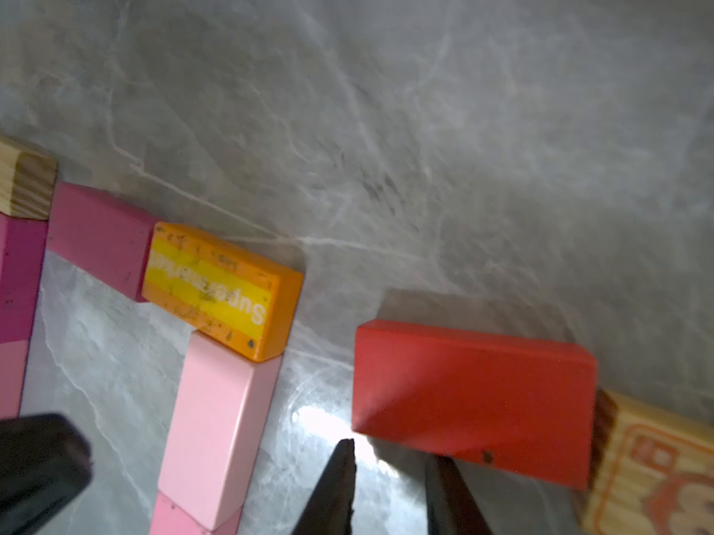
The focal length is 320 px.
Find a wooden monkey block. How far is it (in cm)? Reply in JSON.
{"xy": [223, 288], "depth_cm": 10.6}
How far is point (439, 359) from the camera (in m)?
0.082
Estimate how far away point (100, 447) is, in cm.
15.1
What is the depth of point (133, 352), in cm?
14.2
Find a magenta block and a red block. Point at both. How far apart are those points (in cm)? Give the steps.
Magenta block: pixel (99, 230), depth: about 12.4 cm
Red block: pixel (488, 399), depth: about 7.8 cm
Gap across the image: about 14.7 cm
Depth gap = 12.4 - 7.8 = 4.6 cm
Distance = sqrt(gap across the image^2 + depth gap^2) = sqrt(14.7^2 + 4.6^2) = 15.4 cm
